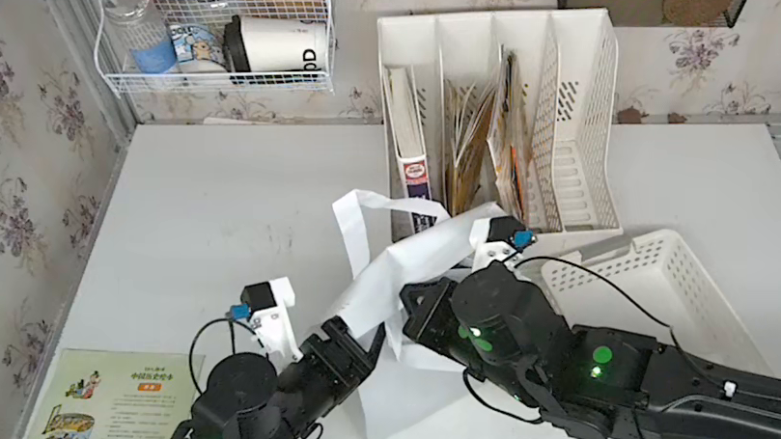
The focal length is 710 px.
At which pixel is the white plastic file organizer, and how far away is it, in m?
(516, 108), 0.902 m
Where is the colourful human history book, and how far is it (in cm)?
(509, 115), 92.3 cm
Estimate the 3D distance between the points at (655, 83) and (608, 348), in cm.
77.4
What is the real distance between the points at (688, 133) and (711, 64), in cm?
12.8
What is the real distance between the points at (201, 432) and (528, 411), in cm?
44.1
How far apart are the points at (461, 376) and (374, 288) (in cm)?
14.1
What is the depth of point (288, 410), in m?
0.64
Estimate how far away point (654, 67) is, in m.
1.20
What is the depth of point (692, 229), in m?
1.08
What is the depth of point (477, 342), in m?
0.55
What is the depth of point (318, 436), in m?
0.68
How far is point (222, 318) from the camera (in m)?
0.69
